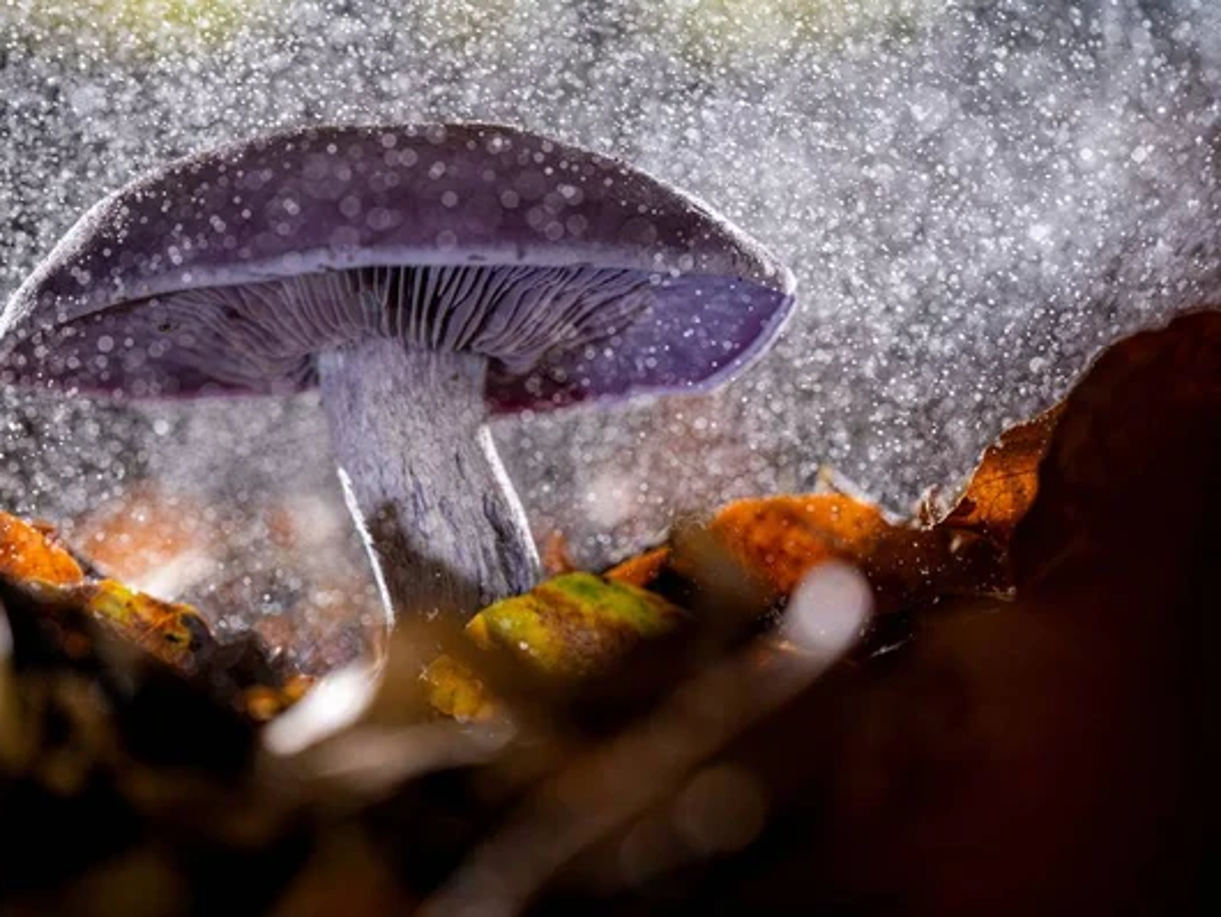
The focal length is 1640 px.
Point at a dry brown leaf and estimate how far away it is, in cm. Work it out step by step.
Pixel: (1000, 482)
Opposite edges: (961, 528), (1060, 406)
Apparent span = √((1060 − 961)² + (528 − 406)²) = 157 px
Real span ≈ 1.6 cm
Distance from the camera = focal length × real span ÷ apparent span = 1640 × 1.6 ÷ 157 = 16.7 cm
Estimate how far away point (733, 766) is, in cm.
11.0
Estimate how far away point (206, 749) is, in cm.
12.0
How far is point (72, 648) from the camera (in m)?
0.122
